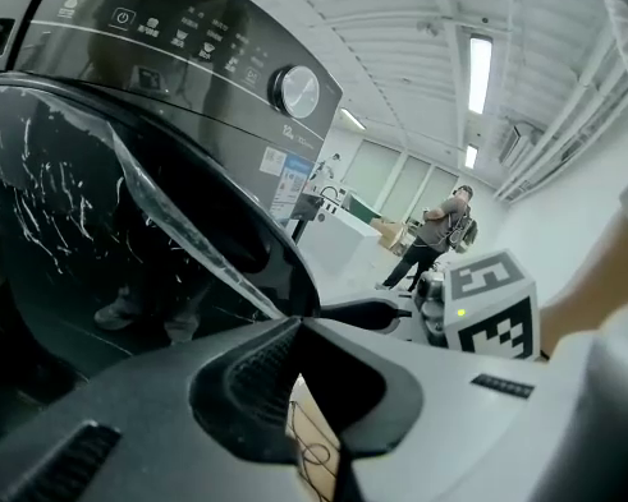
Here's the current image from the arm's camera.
Estimate how far from the lens the point at column 310, row 231 is. A rough figure will do. Tell me briefly. The range from the camera to the point at column 310, row 231 is 2.4m.
Estimate how far from the lens the point at column 354, row 272 is. A rough figure will do. Tell me briefly. The range from the camera to the point at column 354, row 272 is 2.6m.
Estimate how far from the lens the point at column 374, row 184 is. A rough figure will do. Tell me briefly. The range from the camera to the point at column 374, row 184 is 5.2m.
